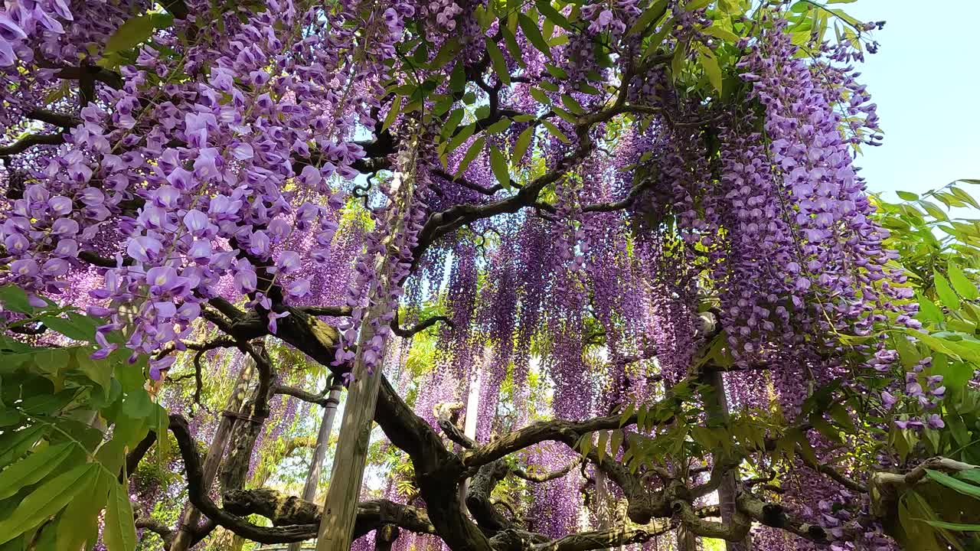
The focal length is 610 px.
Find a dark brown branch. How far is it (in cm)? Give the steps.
Location: (544, 435)
Endpoints: (462, 457), (675, 400)
Apparent size = √((675 - 462)² + (457 - 400)²) = 220 px
Actual size ≈ 96.4 cm
Distance = focal length · actual size / apparent size = 610 · 96.4 / 220 = 267.3 cm
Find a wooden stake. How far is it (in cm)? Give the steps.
Location: (471, 422)
Endpoints: (462, 509), (478, 366)
Apparent size = √((478 - 462)² + (509 - 366)²) = 144 px
Actual size ≈ 101.7 cm
Distance = focal length · actual size / apparent size = 610 · 101.7 / 144 = 430.8 cm
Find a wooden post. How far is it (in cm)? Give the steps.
Location: (214, 453)
Endpoints: (178, 549), (259, 349)
Apparent size = √((259 - 178)² + (549 - 349)²) = 216 px
Actual size ≈ 133.1 cm
Distance = focal length · actual size / apparent size = 610 · 133.1 / 216 = 375.9 cm
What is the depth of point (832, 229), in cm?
161.8
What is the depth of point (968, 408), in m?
1.460
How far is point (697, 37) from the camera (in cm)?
157.8
